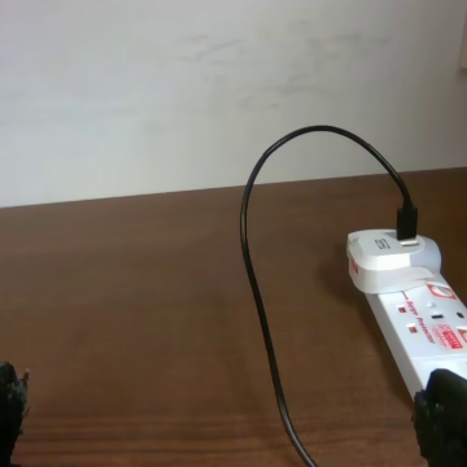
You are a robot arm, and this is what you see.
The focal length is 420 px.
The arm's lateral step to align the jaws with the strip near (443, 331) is 6.1 in to the right.
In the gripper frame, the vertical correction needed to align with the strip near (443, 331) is 4.6 in down.
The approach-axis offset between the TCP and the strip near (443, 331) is 6.7 in.
